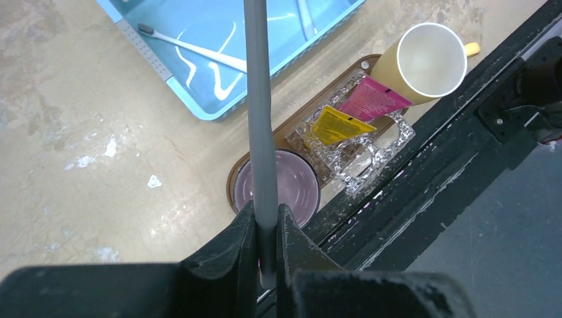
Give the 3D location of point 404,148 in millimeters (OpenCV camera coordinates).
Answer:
(183, -18, 436)

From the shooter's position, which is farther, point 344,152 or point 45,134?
point 45,134

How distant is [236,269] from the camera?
6.6cm

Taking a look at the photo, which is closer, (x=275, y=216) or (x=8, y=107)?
(x=275, y=216)

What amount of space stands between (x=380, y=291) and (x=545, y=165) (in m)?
0.591

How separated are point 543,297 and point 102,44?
2.461 ft

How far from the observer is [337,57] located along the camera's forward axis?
0.422 m

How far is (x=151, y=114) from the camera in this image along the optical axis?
1.255ft

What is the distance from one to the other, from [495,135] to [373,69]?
0.800ft

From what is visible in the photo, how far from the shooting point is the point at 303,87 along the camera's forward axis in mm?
413

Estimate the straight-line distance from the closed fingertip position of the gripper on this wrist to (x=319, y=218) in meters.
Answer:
0.278

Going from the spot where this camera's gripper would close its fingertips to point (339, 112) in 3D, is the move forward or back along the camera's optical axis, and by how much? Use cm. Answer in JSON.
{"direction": "forward", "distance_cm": 8.3}

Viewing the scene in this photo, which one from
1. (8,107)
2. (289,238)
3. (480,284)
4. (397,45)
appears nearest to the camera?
(289,238)

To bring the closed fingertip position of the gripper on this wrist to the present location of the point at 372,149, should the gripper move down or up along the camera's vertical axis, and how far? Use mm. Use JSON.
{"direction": "up", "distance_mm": 36}

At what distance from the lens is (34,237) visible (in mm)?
357

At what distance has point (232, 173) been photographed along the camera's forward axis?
0.368 m

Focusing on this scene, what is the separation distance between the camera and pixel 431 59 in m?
0.342

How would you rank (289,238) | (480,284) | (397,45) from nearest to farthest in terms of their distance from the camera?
1. (289,238)
2. (397,45)
3. (480,284)

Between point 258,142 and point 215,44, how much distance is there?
33.7 centimetres

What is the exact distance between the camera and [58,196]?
0.362 metres

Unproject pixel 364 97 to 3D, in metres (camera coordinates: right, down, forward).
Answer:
(0.073, -0.058, 0.262)

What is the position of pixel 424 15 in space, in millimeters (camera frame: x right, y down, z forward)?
(220, -227, 445)

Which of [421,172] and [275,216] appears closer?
[275,216]

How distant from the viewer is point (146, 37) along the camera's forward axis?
382 mm

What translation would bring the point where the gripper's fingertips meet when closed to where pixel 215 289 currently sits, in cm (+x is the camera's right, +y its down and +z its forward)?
(-0.3, -0.5, -10.6)

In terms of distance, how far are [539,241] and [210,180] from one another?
520 millimetres

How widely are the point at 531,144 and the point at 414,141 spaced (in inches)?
7.84
